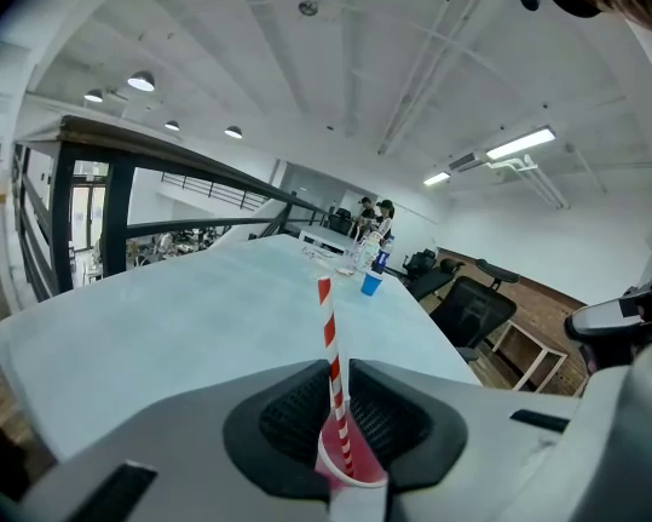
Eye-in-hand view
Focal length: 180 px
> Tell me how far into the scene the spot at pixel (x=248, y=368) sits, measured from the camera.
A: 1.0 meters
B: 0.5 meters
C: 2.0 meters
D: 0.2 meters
D
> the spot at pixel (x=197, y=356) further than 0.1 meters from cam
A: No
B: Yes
B
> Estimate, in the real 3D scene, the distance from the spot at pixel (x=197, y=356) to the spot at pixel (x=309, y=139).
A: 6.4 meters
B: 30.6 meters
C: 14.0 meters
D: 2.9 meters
A
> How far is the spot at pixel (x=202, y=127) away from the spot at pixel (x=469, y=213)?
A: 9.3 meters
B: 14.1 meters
A
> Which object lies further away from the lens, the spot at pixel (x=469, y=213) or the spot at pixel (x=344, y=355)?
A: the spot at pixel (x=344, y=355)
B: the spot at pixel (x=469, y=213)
B
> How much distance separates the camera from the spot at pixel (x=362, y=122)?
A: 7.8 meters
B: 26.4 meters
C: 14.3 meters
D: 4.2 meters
D
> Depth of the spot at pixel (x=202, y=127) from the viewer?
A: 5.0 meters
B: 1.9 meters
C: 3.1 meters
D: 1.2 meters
A
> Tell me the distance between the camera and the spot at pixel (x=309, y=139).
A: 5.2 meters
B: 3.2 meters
A
